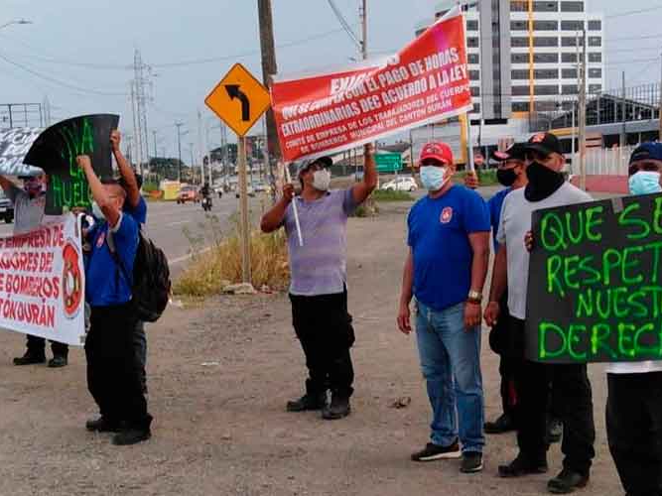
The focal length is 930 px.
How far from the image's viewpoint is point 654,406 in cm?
441

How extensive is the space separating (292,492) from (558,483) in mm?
1467

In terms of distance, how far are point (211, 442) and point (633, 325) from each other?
3.02m

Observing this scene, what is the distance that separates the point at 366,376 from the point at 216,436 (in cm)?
214

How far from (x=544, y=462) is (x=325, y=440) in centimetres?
153

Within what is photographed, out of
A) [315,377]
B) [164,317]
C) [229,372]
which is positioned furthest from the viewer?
[164,317]

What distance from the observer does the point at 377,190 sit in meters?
64.7

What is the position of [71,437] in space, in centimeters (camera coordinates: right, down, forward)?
(-181, 133, 643)

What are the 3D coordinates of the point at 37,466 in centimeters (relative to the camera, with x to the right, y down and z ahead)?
(-184, 137, 578)

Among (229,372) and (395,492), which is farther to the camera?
(229,372)

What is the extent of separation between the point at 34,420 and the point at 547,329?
4004 millimetres

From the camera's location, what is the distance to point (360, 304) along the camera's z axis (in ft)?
42.6

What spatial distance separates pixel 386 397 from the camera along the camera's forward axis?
7.44m

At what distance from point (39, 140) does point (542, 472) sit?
4198mm

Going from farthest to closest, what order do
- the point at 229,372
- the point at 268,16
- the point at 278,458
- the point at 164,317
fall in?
the point at 268,16 → the point at 164,317 → the point at 229,372 → the point at 278,458

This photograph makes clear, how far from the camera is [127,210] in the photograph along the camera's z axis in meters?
6.41

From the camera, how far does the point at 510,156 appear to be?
19.0 ft

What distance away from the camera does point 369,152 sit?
22.6ft

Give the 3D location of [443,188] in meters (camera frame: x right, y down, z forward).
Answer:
(0.67, -0.35, 5.58)

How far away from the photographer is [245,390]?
25.6 ft

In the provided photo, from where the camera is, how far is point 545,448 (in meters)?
5.43

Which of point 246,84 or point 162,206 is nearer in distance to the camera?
point 246,84

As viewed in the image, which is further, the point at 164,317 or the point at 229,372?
the point at 164,317
